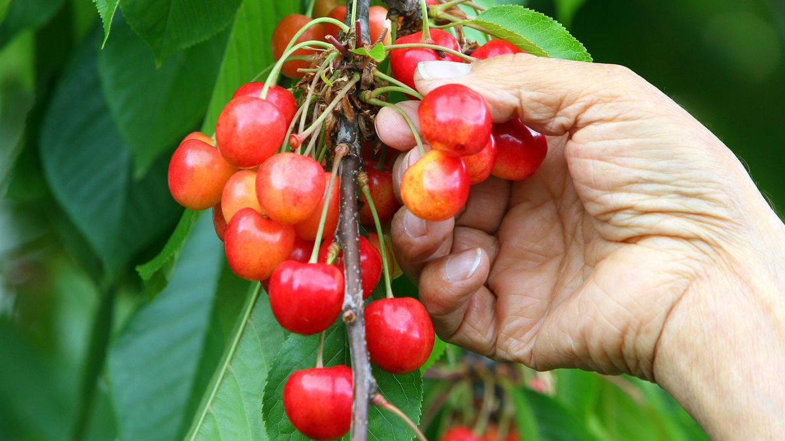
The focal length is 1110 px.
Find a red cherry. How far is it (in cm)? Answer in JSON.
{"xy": [398, 334], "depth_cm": 32.2}
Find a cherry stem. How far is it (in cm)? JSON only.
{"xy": [379, 231], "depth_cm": 34.1}
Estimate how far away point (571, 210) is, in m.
0.413
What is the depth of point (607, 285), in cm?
37.5
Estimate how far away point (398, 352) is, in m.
0.323
